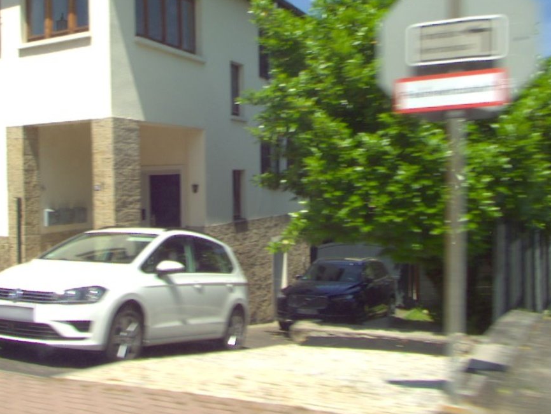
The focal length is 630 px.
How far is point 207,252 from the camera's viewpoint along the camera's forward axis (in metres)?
8.69

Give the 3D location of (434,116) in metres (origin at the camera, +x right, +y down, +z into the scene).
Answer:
(0.98, -0.55, 4.23)

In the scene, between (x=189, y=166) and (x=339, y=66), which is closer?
(x=339, y=66)

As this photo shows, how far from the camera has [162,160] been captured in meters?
14.6

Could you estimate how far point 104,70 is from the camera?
10.7 meters

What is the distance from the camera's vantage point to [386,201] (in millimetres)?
8798

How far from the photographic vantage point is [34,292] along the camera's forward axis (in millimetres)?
5995

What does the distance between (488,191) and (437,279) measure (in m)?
2.67

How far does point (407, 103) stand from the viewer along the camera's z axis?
419 centimetres

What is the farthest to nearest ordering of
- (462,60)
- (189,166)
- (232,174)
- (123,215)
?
(232,174)
(189,166)
(123,215)
(462,60)

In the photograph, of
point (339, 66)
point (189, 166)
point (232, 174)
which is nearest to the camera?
point (339, 66)

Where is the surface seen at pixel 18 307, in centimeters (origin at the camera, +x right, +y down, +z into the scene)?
(-254, 97, 589)

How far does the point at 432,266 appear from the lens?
1019 cm

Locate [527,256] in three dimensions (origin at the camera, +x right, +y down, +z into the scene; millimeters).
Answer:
(4472, 860, 12562)

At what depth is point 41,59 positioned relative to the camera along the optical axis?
11217 millimetres

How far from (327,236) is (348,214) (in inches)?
21.9

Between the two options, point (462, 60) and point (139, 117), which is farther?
point (139, 117)

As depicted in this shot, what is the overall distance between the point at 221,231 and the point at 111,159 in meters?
4.43

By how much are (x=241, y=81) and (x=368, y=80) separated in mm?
7440

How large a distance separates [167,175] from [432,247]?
767cm

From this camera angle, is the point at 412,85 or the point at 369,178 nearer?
the point at 412,85

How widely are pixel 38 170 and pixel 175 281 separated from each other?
5931 millimetres

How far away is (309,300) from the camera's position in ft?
48.1
